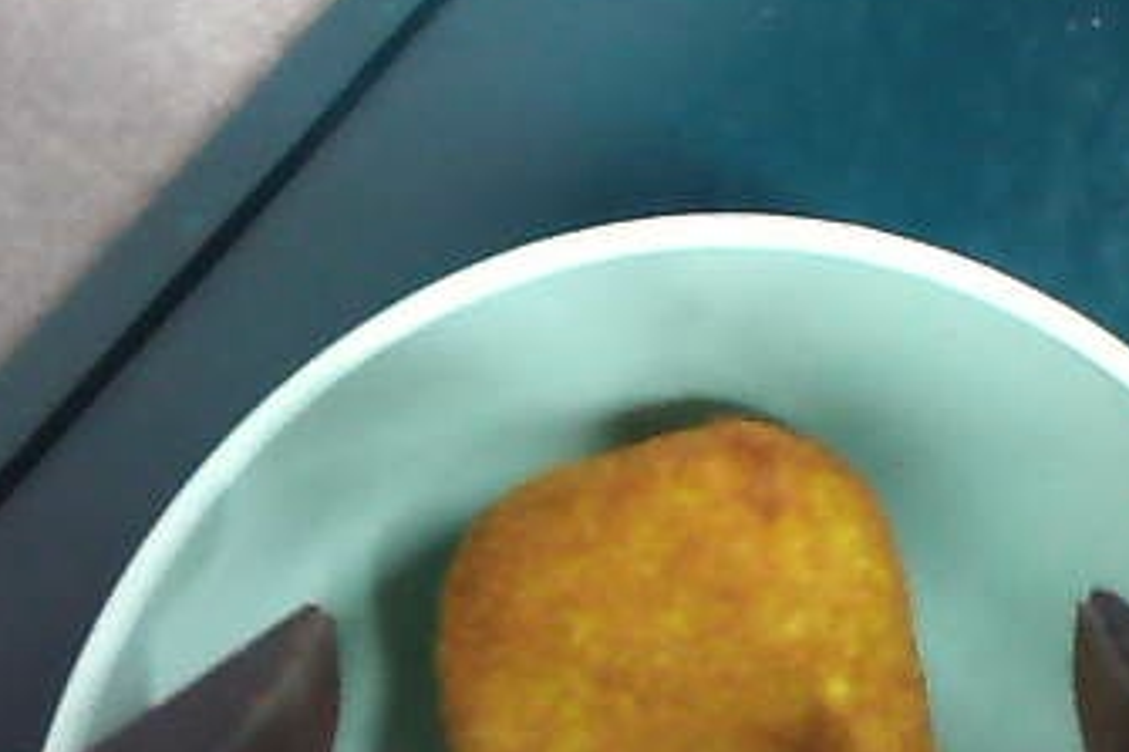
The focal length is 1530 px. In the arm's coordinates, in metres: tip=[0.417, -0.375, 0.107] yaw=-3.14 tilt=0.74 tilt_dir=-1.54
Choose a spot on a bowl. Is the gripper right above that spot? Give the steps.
Bowl: at (1043, 467)
Spot straight below the gripper: (732, 683)
Gap right in the image ≈ 0.032 m
Gap up in the image ≈ 0.023 m
Image right, in the arm's axes = (cos(yaw), sin(yaw)) = (cos(-3.14), sin(-3.14)) = (-1.000, -0.002)
Image up, in the arm's axes = (-sin(yaw), cos(yaw)) = (0.002, -1.000)
Move = gap right × image right + gap up × image up = 0.032 × (-1.000, -0.002) + 0.023 × (0.002, -1.000) = (-0.032, -0.023) m
Target = tip + move = (0.417, -0.375) + (-0.032, -0.023) = (0.385, -0.398) m
Length of the move = √((-0.032)² + (-0.023)²) = 0.039 m
Lined up (within 0.02 m)? 0.039 ≥ 0.02, so no
